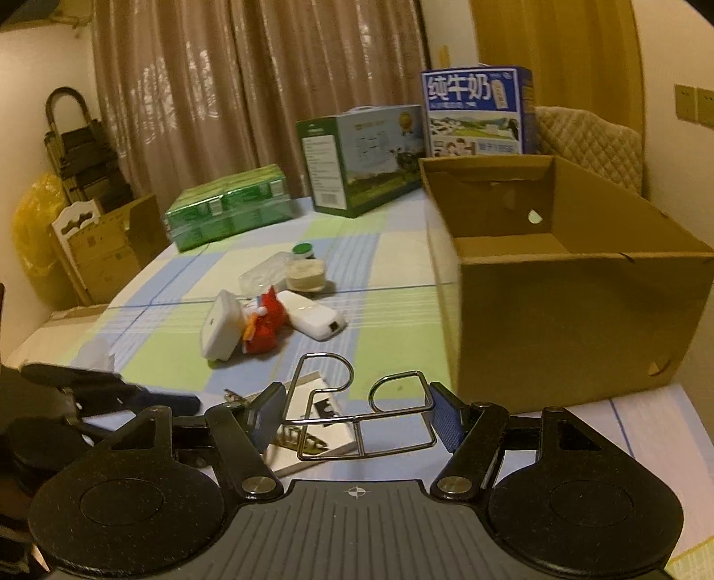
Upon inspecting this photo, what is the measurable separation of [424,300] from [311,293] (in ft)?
0.459

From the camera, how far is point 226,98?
1.356 m

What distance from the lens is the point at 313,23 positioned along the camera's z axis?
1.122 meters

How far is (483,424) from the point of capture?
0.267 ft

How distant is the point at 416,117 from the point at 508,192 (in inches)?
14.20

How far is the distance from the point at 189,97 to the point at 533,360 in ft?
6.244

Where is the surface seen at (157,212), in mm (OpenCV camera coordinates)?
(-865, -419, 1224)

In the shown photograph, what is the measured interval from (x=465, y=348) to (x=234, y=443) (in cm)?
15.4

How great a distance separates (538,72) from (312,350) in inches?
31.37

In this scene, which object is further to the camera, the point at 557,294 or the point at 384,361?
the point at 384,361

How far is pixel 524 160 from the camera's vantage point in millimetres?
405

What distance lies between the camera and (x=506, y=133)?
0.537 metres

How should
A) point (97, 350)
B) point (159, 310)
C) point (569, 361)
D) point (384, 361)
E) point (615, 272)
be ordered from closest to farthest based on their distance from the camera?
1. point (615, 272)
2. point (569, 361)
3. point (384, 361)
4. point (97, 350)
5. point (159, 310)

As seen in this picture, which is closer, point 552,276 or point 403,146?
point 552,276

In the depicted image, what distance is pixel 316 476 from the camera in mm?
213

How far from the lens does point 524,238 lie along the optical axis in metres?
0.461

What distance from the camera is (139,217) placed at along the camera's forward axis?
109.0 centimetres

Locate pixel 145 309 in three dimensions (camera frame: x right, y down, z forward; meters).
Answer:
(-0.347, 0.001, 0.470)

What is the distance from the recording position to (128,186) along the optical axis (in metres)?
1.654

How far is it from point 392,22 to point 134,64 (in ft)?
4.673

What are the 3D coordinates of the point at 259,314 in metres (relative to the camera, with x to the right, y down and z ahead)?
(-0.098, 0.006, 0.326)

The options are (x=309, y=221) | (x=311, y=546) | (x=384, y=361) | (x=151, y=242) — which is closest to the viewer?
(x=311, y=546)

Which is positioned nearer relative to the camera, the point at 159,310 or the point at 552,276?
the point at 552,276
